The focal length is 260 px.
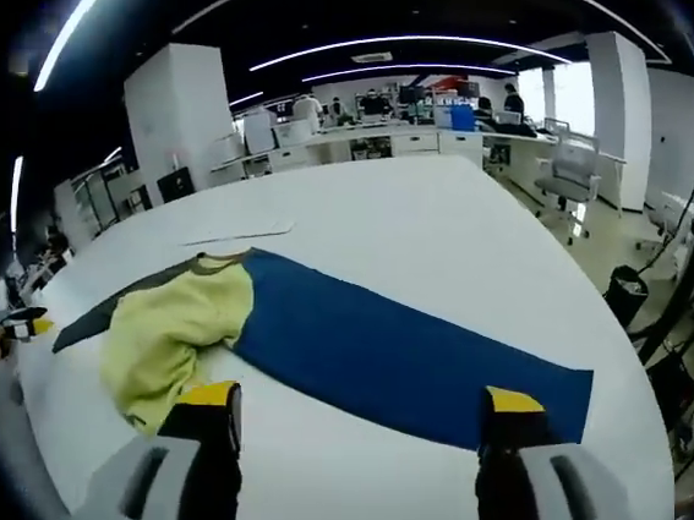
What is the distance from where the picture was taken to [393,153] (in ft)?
6.810

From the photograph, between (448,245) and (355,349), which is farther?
(448,245)

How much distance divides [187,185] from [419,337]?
2868mm

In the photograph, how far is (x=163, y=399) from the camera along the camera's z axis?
0.549ft

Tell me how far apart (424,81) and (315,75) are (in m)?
2.502

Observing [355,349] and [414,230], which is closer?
[355,349]

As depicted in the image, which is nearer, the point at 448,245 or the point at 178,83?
the point at 448,245

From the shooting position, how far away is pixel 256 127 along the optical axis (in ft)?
7.080

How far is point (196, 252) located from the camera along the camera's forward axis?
46.7cm

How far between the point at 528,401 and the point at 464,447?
7.3cm

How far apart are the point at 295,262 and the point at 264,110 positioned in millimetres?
2353

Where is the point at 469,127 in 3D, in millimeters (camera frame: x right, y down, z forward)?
(1082, -1195, 1906)

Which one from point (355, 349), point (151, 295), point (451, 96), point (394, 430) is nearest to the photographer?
point (394, 430)

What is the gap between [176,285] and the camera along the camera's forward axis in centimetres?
30.5

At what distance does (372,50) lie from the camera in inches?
171.91

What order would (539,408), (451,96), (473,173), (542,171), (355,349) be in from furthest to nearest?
(451,96) > (542,171) > (473,173) > (355,349) > (539,408)

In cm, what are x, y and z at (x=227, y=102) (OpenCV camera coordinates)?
(-167.0, -219.5, 280.6)

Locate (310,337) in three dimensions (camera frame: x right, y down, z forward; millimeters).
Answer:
(-33, 69, 221)

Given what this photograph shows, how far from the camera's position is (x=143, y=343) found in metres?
0.179

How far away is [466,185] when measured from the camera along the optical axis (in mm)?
532

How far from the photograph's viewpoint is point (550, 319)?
192 millimetres

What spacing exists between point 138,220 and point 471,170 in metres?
1.432

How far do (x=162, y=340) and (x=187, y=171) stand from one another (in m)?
2.760
